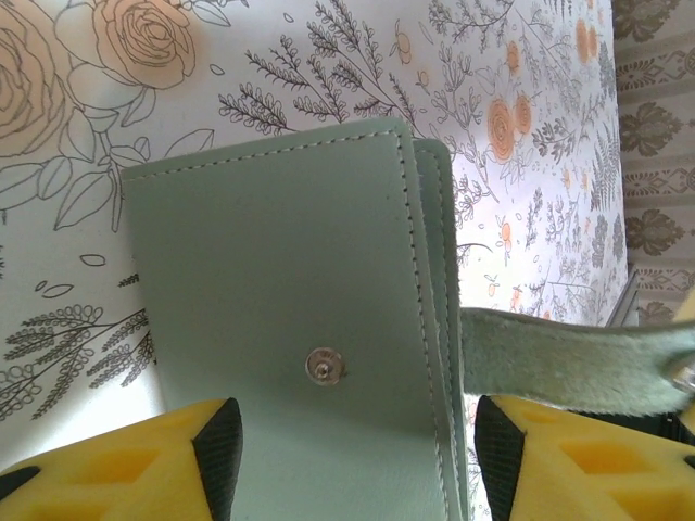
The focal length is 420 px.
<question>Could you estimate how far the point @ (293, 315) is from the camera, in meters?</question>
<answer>About 0.097 m.</answer>
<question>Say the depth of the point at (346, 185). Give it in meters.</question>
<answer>About 0.088 m.</answer>
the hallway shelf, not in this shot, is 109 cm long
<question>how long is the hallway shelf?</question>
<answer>the hallway shelf is 109 cm long.</answer>
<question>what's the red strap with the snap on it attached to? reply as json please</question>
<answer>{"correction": "the strap is green, not red", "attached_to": "the green stitched case"}</answer>
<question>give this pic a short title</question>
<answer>opened case on floral cloth</answer>
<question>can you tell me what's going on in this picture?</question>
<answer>a yellow gripper is over a green stitched case with a snap button and an open strap, lying on a white surface printed with flowers and leaves.</answer>
